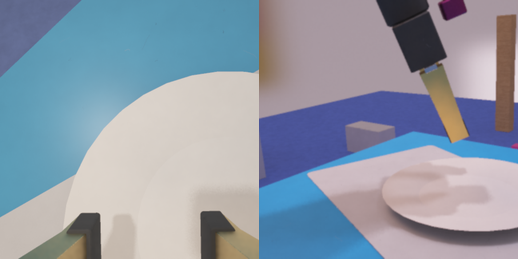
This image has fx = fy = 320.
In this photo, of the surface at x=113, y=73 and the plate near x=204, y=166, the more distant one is the surface at x=113, y=73.
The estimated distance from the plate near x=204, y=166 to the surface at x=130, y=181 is 2.1 inches.
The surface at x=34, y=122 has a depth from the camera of 10.1 inches.
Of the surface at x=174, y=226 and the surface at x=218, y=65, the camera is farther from the surface at x=218, y=65.
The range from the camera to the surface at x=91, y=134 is 9.7 inches.
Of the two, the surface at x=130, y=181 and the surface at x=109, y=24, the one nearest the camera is the surface at x=130, y=181.
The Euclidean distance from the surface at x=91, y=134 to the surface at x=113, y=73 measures 2.2 inches.
